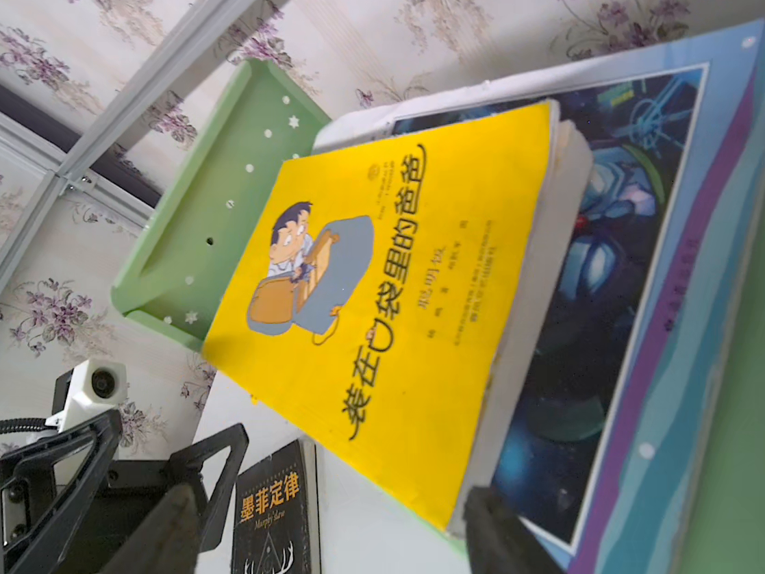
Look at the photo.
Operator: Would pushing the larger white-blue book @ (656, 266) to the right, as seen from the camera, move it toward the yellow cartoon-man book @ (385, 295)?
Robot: no
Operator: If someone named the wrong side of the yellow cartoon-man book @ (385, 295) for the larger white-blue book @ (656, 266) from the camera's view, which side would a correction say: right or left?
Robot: right
